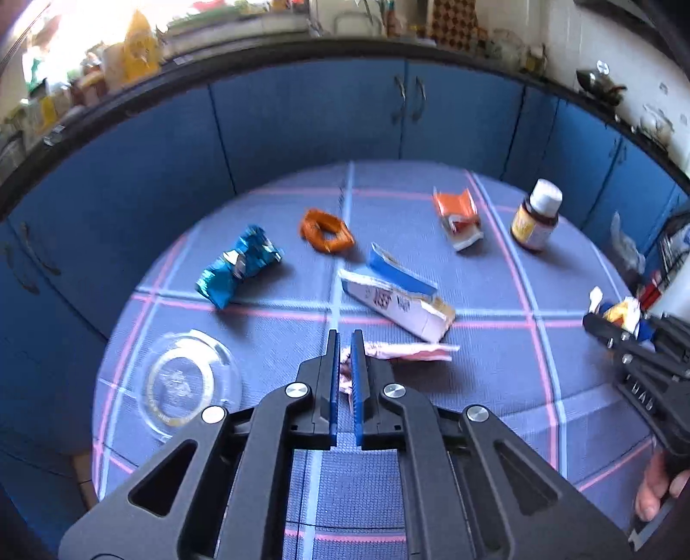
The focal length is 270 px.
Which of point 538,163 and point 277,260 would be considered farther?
point 538,163

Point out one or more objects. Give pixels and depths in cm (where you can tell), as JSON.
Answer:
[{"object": "orange ring-shaped wrapper", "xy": [326, 230]}, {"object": "torn white-and-blue carton", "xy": [397, 301], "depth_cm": 17.1}, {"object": "blue foil wrapper", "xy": [239, 265], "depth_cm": 18.9}, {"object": "crumpled pink paper", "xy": [409, 351], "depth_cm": 14.8}, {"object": "clear glass dish", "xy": [185, 383]}]

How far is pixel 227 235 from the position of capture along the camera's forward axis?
24.9 centimetres

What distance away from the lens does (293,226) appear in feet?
0.836

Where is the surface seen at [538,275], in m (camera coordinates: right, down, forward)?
(0.191, -0.002, 0.210)

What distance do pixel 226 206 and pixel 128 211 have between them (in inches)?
6.80

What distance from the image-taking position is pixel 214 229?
10.09 inches

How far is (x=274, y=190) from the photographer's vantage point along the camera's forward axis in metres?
0.297

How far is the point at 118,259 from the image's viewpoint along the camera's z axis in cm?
30.7

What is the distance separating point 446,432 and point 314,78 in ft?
1.466

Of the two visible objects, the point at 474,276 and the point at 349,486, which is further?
the point at 474,276

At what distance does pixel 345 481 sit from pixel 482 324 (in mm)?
146

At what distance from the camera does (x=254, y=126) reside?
33.2cm

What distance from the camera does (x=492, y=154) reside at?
82.3 centimetres

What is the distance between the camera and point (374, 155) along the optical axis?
1.674 ft

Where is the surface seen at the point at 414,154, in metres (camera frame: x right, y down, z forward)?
(0.170, -0.298, 0.579)

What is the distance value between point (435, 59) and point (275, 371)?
64.6cm

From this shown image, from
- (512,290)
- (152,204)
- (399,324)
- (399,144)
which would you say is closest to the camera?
(399,324)
